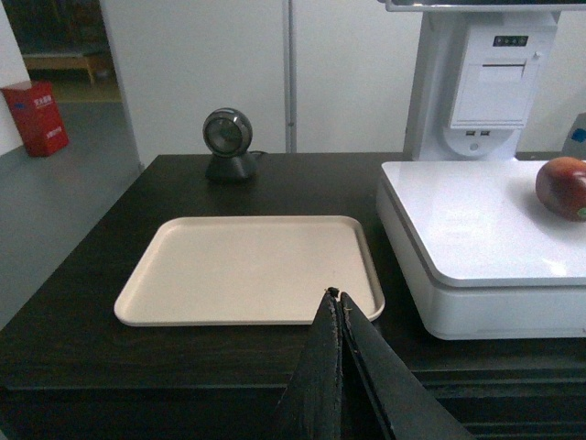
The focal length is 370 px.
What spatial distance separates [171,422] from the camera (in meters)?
0.363

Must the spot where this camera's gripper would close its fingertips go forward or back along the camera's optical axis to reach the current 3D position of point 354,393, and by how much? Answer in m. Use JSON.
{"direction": "back", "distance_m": 0.022}

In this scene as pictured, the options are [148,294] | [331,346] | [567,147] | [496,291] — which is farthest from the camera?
[567,147]

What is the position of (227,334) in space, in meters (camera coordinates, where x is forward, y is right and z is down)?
(0.391, -0.078, 0.112)

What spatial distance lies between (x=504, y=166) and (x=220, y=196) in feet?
1.528

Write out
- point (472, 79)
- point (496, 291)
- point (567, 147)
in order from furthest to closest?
point (567, 147)
point (472, 79)
point (496, 291)

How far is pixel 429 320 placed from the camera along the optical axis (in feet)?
1.173

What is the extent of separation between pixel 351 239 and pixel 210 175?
0.329m

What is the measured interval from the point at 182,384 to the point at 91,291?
0.194 meters

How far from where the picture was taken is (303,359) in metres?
0.075

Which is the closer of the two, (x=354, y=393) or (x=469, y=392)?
(x=354, y=393)

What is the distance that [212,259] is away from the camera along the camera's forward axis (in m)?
0.499

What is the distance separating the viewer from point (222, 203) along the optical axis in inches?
25.23

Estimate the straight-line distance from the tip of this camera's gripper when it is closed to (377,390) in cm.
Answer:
3.5

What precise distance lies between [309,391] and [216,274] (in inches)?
16.63

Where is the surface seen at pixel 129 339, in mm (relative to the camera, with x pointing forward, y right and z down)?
(387, -180, 117)

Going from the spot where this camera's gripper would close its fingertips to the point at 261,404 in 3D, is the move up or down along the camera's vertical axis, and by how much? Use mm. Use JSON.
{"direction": "down", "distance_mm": 146}

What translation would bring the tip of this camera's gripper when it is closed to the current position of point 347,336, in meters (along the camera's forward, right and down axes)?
(-0.020, 0.001, 0.001)

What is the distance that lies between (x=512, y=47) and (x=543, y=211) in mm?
252

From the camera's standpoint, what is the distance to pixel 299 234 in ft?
1.805

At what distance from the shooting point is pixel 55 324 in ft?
1.331

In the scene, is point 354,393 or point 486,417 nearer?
point 354,393

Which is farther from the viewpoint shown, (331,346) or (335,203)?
(335,203)

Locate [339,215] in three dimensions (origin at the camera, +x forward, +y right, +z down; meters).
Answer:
(0.573, 0.059, -0.020)

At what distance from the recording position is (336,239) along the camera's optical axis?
0.536 m

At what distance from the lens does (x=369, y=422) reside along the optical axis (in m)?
0.069
